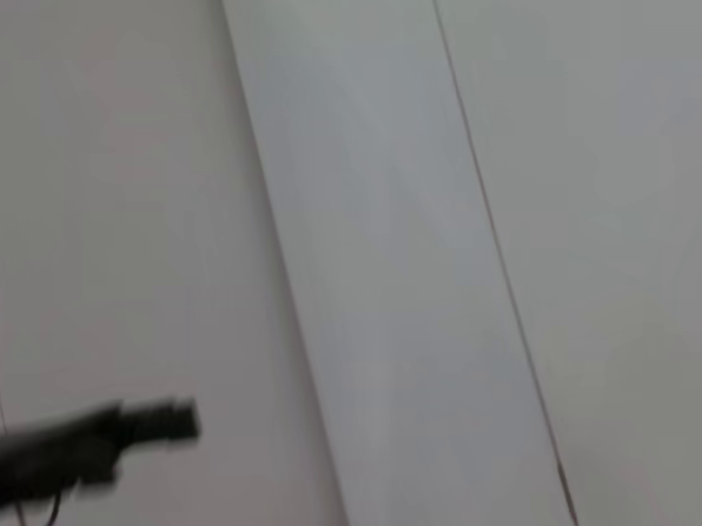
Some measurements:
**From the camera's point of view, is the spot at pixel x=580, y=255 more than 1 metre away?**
Nope.

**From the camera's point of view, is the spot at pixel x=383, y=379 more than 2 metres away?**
Nope.

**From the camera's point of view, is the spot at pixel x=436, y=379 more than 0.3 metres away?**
Yep.

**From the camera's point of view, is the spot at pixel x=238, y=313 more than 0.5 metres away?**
Yep.

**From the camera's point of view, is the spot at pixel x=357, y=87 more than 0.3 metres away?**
Yep.

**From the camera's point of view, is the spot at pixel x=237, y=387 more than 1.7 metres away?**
Nope.

